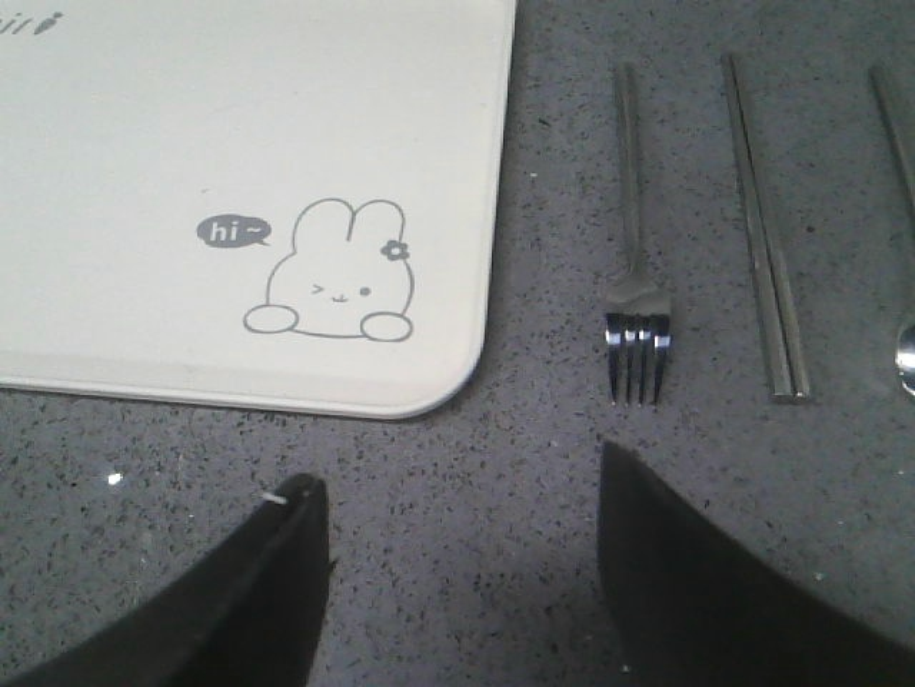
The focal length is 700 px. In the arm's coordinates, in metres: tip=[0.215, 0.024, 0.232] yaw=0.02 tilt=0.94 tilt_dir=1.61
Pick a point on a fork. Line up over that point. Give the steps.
Fork: pixel (636, 332)
Spot straight below the gripper: (486, 648)
Error right in the image ~ 0.062 m
Error up in the image ~ 0.107 m
Image right, in the arm's axes = (cos(yaw), sin(yaw)) = (cos(0.02), sin(0.02)) = (1.000, 0.020)
Image up, in the arm's axes = (-sin(yaw), cos(yaw)) = (-0.020, 1.000)
Move = error right * image right + error up * image up = 0.062 * (1.000, 0.020) + 0.107 * (-0.020, 1.000) = (0.060, 0.108) m
New position = tip + move = (0.215, 0.024) + (0.060, 0.108) = (0.275, 0.132) m
Distance to move = sqrt(0.060**2 + 0.108**2) = 0.124 m
Already lined up (within 0.02 m)? 0.124 >= 0.02, so no
